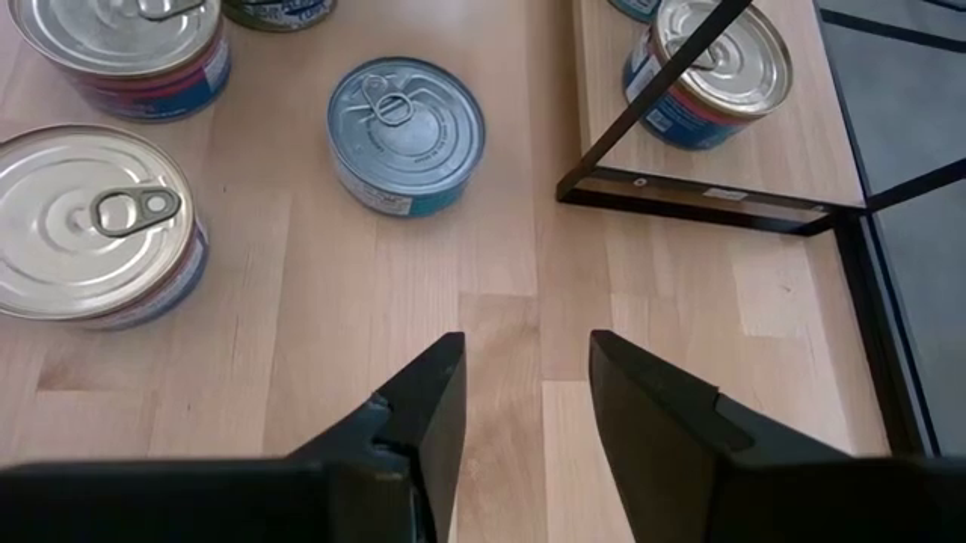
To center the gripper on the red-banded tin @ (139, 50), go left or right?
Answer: left
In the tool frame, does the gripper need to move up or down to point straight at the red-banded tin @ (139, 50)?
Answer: up
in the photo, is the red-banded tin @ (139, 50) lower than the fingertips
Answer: no
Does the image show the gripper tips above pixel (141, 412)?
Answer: yes
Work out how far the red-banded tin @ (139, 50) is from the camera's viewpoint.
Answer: 0.230 m
